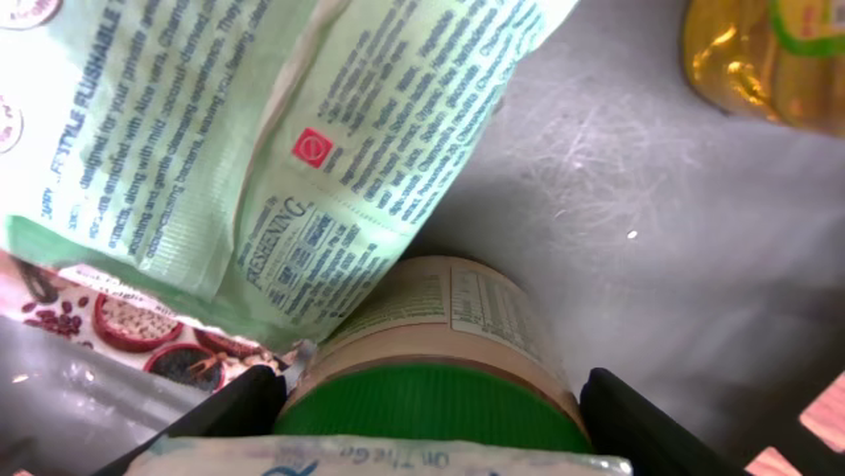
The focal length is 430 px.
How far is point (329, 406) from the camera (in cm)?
7.2
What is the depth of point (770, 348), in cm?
13.0
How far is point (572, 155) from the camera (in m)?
0.12
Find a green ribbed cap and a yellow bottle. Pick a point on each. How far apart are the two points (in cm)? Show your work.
Green ribbed cap: pixel (441, 402), depth ≈ 6.9 cm
Yellow bottle: pixel (763, 45), depth ≈ 8.4 cm
Offset across the image ≈ 9.1 cm
Depth offset = 8.4 − 6.9 = 1.5 cm
Straight-line distance = √(offset across the image² + depth offset²) = √(9.1² + 1.5²) = 9.2 cm
